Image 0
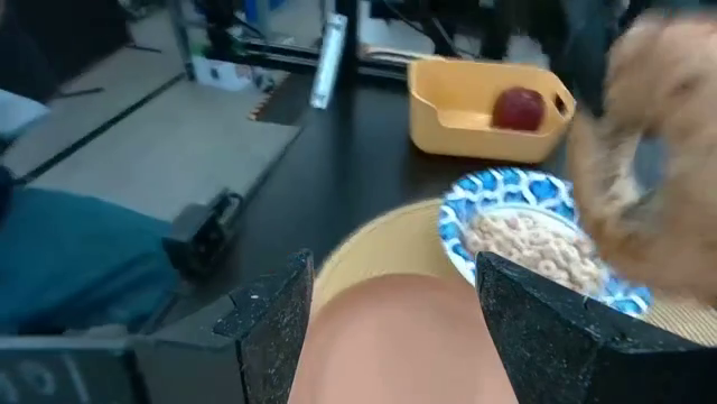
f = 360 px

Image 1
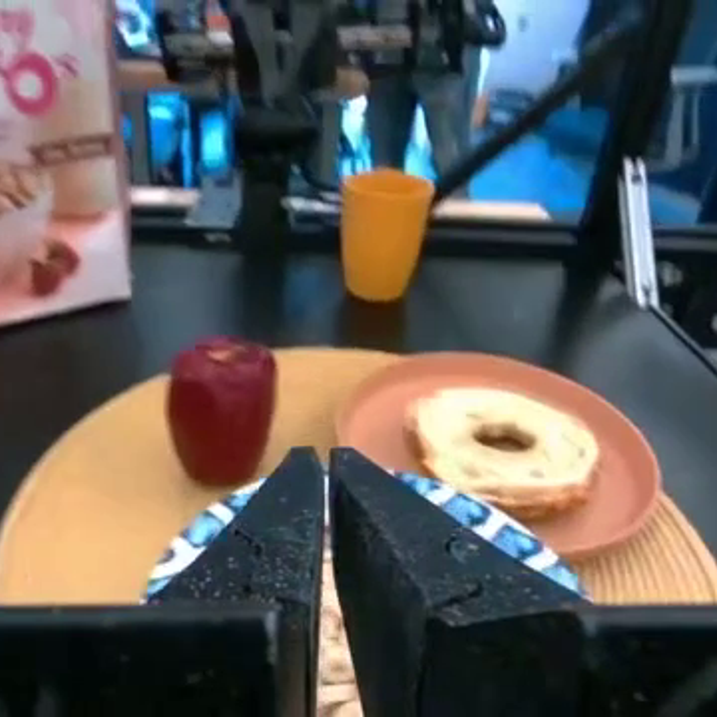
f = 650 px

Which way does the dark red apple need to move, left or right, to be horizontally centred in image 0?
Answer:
Left.
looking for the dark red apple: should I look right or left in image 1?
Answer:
Left.
